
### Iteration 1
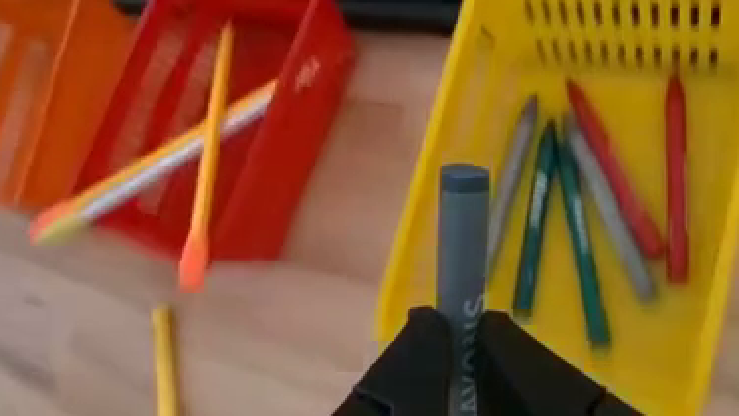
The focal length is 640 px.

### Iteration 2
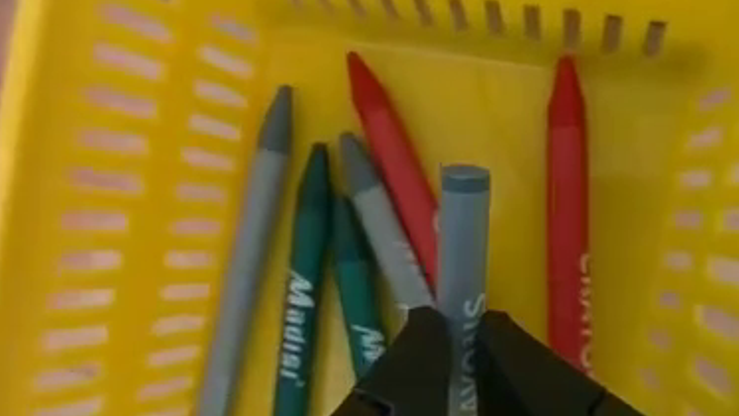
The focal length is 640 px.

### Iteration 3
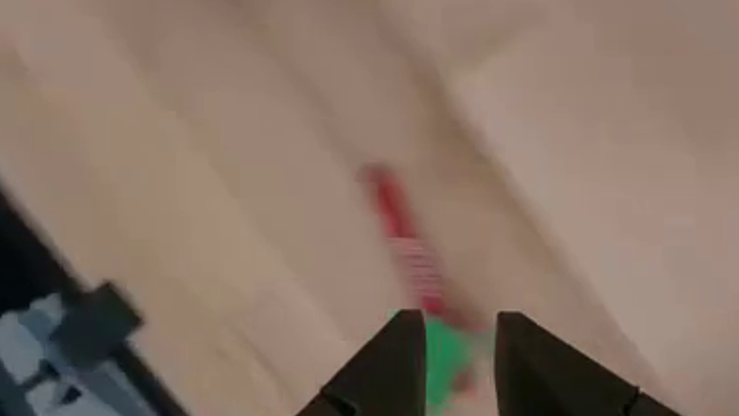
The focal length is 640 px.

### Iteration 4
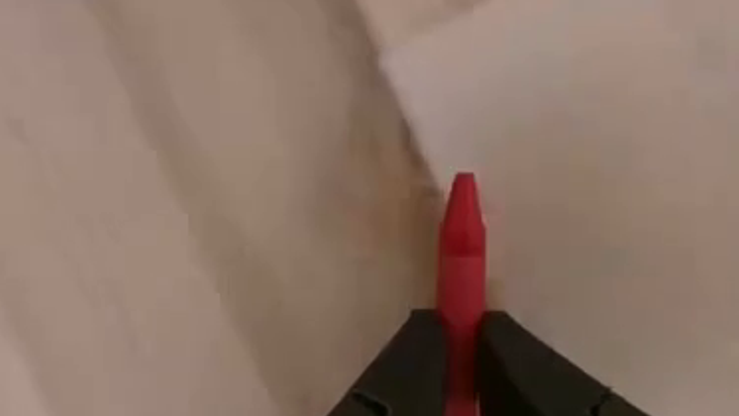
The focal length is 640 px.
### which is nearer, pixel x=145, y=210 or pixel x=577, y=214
pixel x=577, y=214

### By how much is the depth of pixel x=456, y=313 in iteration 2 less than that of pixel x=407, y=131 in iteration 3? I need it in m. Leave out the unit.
0.105

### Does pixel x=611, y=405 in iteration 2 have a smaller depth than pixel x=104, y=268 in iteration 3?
Yes

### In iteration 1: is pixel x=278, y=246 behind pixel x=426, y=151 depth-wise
Yes

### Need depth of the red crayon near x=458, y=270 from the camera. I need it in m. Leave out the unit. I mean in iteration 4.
0.103

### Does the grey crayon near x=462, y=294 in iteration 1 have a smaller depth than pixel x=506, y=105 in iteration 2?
Yes

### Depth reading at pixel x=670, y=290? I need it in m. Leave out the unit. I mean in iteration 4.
0.097

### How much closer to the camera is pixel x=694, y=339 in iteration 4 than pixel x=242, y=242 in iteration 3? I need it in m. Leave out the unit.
0.147

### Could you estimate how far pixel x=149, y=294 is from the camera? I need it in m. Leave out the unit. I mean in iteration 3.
0.271

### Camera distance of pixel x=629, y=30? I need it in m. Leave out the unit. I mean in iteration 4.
0.097

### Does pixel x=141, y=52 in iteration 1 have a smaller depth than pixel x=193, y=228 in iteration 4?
No

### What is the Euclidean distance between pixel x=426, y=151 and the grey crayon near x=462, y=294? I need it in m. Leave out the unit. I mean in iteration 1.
0.155

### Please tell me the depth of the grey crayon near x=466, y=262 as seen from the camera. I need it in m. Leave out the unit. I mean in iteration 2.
0.094

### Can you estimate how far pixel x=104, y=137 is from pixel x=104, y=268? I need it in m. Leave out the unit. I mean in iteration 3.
0.059

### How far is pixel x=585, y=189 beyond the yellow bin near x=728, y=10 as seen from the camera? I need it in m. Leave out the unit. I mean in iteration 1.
0.045

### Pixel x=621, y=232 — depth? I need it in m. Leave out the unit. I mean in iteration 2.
0.121

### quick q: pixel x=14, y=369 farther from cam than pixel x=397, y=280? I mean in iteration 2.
No

